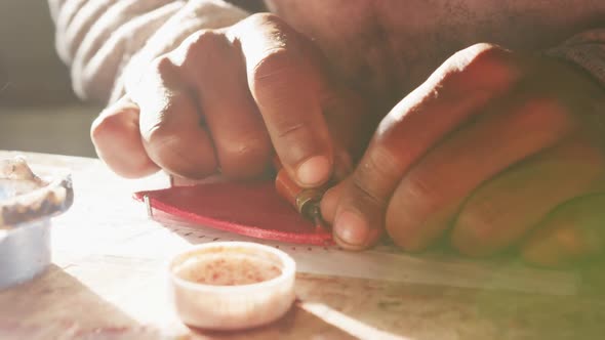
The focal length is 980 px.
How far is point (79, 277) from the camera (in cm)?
38.0
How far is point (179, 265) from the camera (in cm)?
36.4
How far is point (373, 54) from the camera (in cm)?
54.4
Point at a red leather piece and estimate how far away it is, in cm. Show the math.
Pixel: (239, 210)
Opposite edges: (134, 194), (329, 232)
Size in the image = √((329 − 134)² + (232 − 194)²) = 199 px
True size ≈ 9.0 cm
Distance from the camera = focal length × true size ÷ size in the image = 980 × 9.0 ÷ 199 = 44.3 cm
